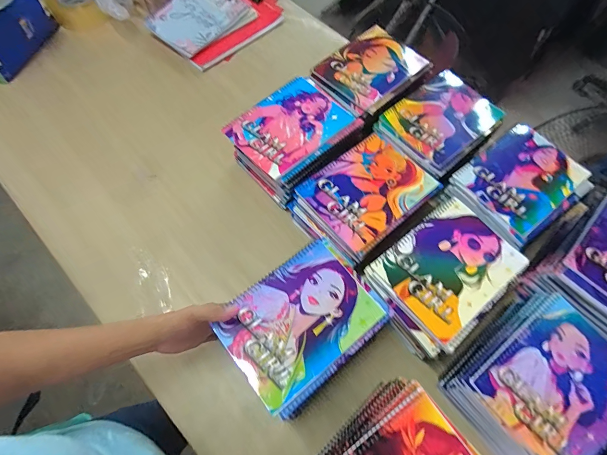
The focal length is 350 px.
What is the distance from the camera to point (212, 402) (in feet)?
1.711

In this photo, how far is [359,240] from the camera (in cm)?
53.8

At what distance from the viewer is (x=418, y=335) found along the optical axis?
1.646 ft

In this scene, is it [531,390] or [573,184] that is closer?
[531,390]

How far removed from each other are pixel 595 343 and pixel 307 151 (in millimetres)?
516

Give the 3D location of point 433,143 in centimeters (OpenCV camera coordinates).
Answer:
(23.8, -15.5, 63.5)

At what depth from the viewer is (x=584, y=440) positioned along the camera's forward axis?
43.0 cm

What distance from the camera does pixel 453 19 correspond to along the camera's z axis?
2.132 m

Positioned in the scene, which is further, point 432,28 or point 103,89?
point 432,28

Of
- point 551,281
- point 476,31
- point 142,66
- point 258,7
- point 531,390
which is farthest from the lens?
point 476,31

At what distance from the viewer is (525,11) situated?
187.5cm

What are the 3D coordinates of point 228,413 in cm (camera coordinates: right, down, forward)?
(-11.1, 27.8, 51.6)

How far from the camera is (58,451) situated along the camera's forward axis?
0.719 feet

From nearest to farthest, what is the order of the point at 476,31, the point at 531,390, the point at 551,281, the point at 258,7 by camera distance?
the point at 531,390
the point at 551,281
the point at 258,7
the point at 476,31

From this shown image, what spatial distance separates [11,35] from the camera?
759 mm

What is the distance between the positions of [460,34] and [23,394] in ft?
8.385

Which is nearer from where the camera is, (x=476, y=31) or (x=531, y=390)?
(x=531, y=390)

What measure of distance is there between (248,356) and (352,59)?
61.9cm

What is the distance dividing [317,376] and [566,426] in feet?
1.046

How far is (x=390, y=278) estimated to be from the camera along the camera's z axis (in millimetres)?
512

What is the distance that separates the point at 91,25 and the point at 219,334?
3.092 feet

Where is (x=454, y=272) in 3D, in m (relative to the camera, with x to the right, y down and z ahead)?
(0.227, 0.068, 0.521)

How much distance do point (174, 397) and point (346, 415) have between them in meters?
0.263
